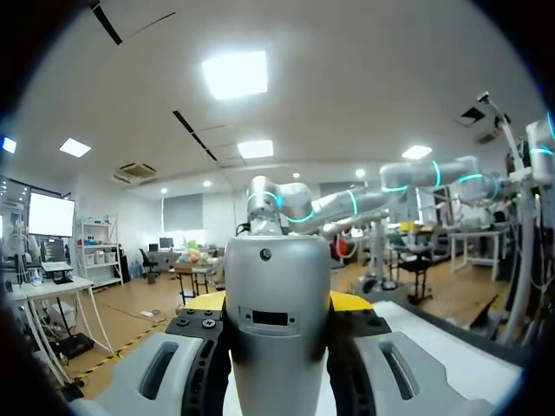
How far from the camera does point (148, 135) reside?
2.009 meters

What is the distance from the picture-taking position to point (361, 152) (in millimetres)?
3623

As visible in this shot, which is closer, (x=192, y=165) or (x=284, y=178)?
(x=192, y=165)

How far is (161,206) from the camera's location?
5101 mm

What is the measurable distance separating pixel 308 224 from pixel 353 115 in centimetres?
241.4

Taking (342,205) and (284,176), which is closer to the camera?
(342,205)

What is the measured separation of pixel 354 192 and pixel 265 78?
1608 millimetres

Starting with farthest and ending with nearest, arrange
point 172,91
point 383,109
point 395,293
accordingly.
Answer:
point 383,109, point 395,293, point 172,91

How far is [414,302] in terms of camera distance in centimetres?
166.6

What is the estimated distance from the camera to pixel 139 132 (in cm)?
183.5

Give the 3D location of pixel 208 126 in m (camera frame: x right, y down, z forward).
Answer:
(-1.045, -1.249, 2.261)

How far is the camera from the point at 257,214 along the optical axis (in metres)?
0.501

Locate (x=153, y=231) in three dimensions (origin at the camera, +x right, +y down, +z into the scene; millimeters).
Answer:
(-4078, 553, 4773)

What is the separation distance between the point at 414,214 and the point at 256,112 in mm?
4518

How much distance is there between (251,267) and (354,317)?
0.053m

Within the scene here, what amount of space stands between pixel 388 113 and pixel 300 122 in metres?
1.392

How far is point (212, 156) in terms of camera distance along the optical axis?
10.617 feet

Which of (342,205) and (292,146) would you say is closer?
(342,205)

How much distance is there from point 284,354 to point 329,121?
2911mm

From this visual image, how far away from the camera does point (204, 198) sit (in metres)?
4.981

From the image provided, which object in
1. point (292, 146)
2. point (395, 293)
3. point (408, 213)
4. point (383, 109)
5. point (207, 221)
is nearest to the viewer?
point (395, 293)

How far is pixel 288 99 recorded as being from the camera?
1918 mm

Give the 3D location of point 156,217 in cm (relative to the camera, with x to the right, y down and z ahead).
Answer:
(-405.2, 8.7, 495.4)
